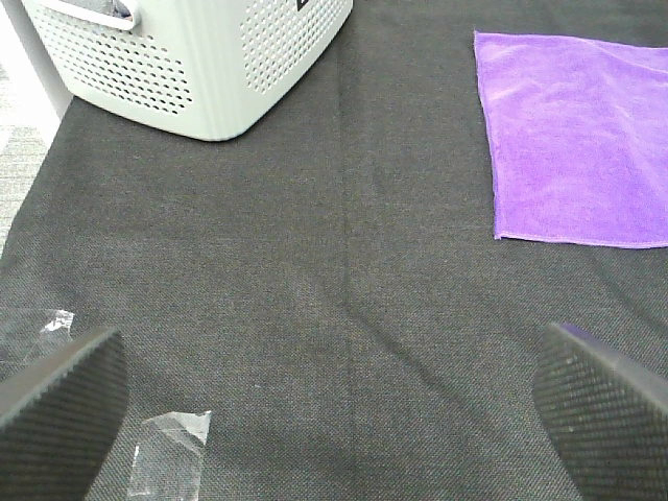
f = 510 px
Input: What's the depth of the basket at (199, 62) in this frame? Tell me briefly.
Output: The estimated depth of the basket at (199, 62) from the camera is 433 mm.
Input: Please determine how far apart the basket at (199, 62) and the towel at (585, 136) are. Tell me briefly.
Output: The towel at (585, 136) lies at a distance from the basket at (199, 62) of about 379 mm.
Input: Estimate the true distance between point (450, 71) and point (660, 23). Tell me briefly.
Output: The direct distance between point (450, 71) and point (660, 23) works out to 298 mm.
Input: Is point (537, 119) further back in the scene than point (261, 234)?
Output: yes
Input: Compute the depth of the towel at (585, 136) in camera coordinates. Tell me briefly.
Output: From the viewpoint of this photo, the towel at (585, 136) is 524 mm away.
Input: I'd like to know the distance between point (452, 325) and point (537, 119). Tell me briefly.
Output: The 3D distance between point (452, 325) and point (537, 119) comes to 267 mm.
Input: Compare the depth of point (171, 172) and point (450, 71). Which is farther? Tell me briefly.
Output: Looking at point (171, 172) and point (450, 71), the one further back is point (450, 71).
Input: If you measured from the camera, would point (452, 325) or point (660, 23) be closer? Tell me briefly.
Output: Checking point (452, 325) against point (660, 23), the one with less depth is point (452, 325).
